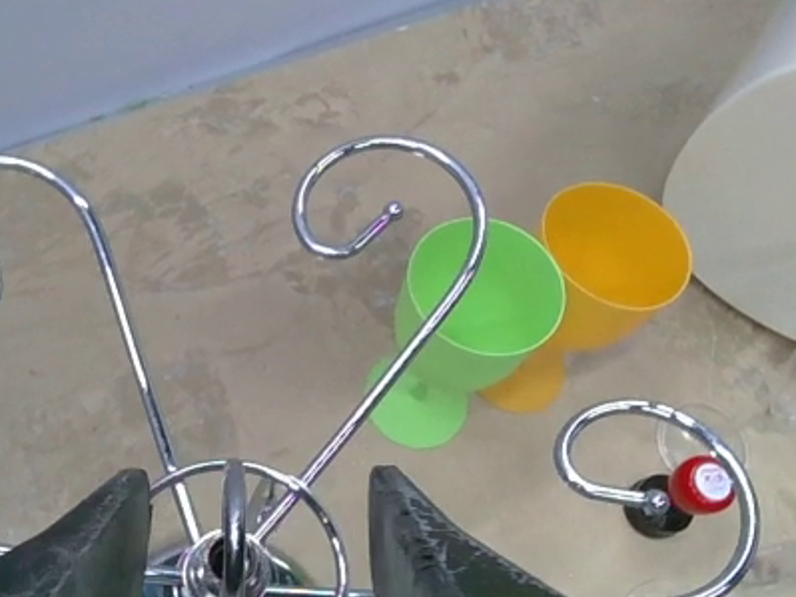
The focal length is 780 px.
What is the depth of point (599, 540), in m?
0.527
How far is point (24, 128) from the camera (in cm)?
62.1
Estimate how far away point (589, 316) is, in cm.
42.5
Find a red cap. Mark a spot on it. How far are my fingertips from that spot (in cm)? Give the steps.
Where the fingertips would meet: pixel (258, 485), depth ≈ 14.8 cm
Red cap: pixel (701, 488), depth ≈ 46.9 cm
Forward = object depth - fingertip depth = 46.9 - 14.8 = 32.1 cm
Right of the fingertips ≈ 25.1 cm
Down from the fingertips ≈ 5.7 cm
Total distance = sqrt(forward^2 + right^2 + down^2) = sqrt(32.1^2 + 25.1^2 + 5.7^2) = 41.1 cm
